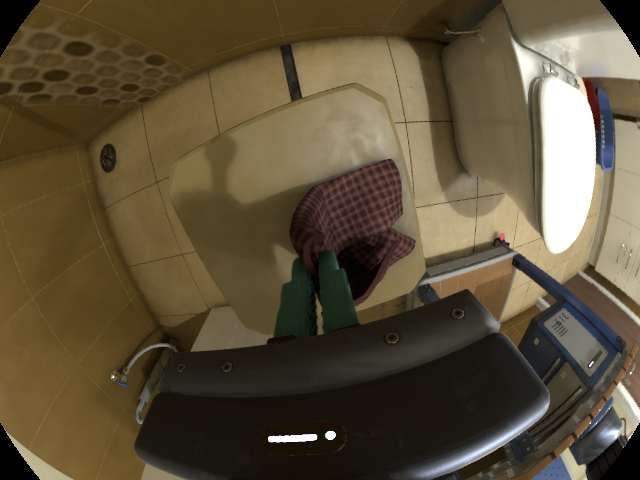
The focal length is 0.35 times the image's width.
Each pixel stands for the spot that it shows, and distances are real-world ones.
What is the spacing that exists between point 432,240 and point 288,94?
2.486ft

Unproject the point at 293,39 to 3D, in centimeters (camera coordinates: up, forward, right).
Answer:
(63.1, 49.4, -8.3)

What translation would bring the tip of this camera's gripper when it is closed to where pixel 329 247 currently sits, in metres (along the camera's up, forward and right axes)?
(0.011, 0.039, 0.011)

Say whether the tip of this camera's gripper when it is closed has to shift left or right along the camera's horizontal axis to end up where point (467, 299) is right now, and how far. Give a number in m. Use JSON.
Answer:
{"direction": "right", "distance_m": 0.048}

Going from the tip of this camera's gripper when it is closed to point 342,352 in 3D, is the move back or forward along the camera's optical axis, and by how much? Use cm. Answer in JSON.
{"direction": "back", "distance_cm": 9.7}

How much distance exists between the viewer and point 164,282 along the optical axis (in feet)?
2.77

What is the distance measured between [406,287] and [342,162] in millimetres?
188

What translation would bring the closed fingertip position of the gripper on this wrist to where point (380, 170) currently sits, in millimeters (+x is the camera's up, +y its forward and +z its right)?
(88, 60, 64)

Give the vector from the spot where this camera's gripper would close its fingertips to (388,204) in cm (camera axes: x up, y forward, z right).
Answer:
(5.4, 6.4, 7.2)

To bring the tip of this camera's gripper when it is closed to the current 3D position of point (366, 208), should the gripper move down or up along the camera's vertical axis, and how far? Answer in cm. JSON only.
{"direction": "up", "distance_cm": 4.9}

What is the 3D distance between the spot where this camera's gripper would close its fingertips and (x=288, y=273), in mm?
126

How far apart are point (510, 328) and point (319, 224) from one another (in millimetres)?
1652

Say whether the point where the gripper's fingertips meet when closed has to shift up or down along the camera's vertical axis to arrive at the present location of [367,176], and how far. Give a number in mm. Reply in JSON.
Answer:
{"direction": "up", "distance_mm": 81}

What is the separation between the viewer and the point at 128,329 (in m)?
0.72

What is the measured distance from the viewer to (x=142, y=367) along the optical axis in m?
0.72

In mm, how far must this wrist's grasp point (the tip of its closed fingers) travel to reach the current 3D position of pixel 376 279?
51

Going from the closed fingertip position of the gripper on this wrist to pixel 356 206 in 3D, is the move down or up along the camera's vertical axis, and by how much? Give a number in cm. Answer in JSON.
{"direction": "up", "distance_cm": 5.1}

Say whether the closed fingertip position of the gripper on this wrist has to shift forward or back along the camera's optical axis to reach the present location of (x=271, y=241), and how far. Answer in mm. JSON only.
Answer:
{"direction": "forward", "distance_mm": 101}

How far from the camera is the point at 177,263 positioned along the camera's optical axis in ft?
2.66

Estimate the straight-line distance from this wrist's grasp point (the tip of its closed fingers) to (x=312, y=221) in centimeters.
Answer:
3.4
